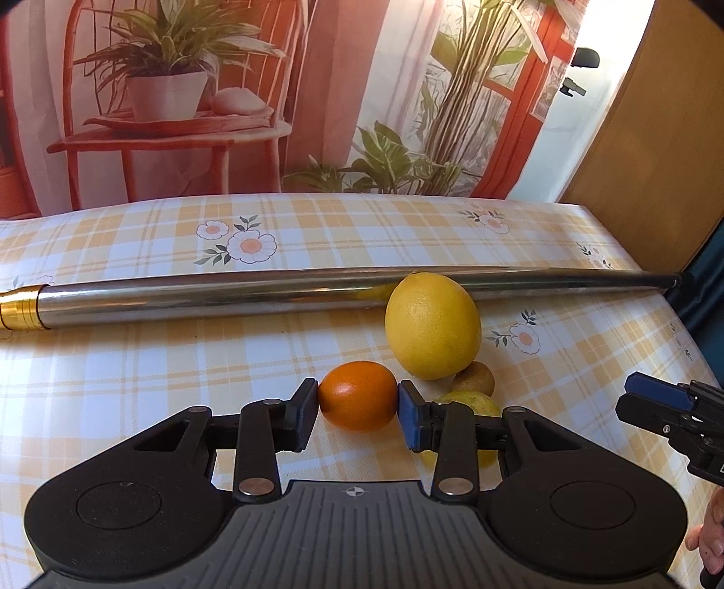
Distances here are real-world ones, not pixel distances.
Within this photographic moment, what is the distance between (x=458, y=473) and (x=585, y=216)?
0.594 meters

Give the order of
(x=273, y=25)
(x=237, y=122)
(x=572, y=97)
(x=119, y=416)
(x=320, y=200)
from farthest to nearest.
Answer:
1. (x=572, y=97)
2. (x=237, y=122)
3. (x=273, y=25)
4. (x=320, y=200)
5. (x=119, y=416)

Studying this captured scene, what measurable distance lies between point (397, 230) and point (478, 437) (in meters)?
0.240

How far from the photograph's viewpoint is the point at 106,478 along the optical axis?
5.0cm

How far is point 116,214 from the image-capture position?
24.7 cm

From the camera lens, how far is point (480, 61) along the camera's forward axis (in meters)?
0.450

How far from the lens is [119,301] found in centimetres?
16.7

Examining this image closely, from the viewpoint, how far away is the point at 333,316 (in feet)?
0.726

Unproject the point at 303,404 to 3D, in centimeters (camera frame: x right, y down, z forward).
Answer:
(-1.9, 3.5, 11.8)

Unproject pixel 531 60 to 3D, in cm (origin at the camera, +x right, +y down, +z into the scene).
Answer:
(33.1, -46.2, 45.0)

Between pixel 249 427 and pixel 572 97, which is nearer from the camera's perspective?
pixel 249 427

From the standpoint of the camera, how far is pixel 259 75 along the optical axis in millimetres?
426

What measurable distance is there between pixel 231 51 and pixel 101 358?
47.0cm

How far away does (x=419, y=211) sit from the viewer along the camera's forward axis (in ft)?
1.118

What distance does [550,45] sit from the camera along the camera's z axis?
1.374 feet

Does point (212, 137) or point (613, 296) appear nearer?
point (613, 296)

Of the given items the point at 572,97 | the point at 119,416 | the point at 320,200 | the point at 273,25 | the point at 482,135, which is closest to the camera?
the point at 119,416

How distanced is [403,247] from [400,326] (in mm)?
125

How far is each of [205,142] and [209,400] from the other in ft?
1.607

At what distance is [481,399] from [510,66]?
610 mm

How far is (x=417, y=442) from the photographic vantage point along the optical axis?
10.4 centimetres

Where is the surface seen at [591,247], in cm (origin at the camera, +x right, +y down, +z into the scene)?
(34.0, -8.5, 39.9)

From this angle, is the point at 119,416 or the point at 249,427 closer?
the point at 249,427
